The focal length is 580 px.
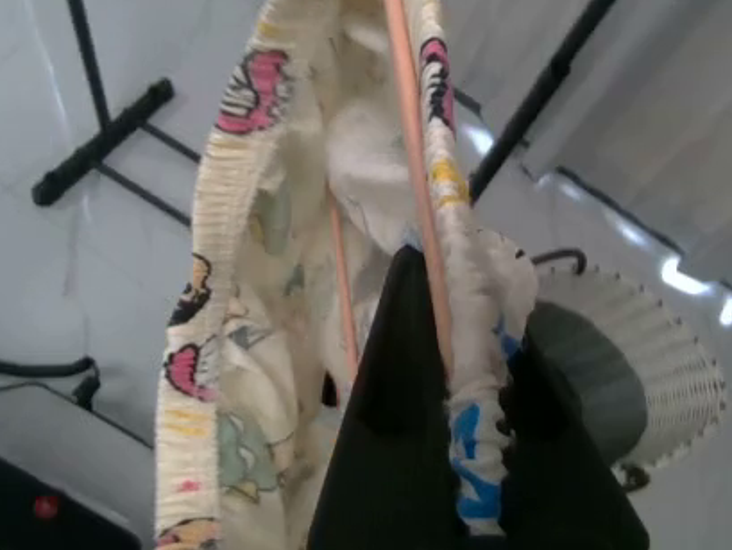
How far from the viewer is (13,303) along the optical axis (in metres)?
1.088

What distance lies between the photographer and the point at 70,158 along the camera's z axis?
1.203 m

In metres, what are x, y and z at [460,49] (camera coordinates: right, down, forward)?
(0.245, -0.584, 1.483)

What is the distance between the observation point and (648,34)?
3.658ft

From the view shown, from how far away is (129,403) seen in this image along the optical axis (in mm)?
1062

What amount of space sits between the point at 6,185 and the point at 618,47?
4.174ft

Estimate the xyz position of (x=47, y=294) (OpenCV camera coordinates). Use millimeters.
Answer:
(-602, 37, 1111)

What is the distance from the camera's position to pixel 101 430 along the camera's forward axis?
80.1cm

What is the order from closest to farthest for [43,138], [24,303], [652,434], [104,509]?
[104,509]
[652,434]
[24,303]
[43,138]

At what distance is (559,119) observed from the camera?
1342 mm

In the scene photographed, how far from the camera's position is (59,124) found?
1267 mm

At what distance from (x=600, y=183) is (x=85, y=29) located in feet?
4.012

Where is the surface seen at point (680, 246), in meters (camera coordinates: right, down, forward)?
(0.837, -0.077, 1.499)

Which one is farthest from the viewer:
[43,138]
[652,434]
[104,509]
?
[43,138]

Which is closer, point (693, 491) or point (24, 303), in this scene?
point (24, 303)

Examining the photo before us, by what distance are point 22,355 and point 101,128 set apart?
48.5cm

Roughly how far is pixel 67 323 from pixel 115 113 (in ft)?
1.640

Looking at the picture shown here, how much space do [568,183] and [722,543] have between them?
91.5 cm

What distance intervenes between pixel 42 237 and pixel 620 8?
1.249 metres

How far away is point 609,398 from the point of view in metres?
1.043

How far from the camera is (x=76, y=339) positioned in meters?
1.088

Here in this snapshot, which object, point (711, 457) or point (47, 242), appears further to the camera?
point (711, 457)

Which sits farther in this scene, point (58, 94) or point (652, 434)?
point (58, 94)
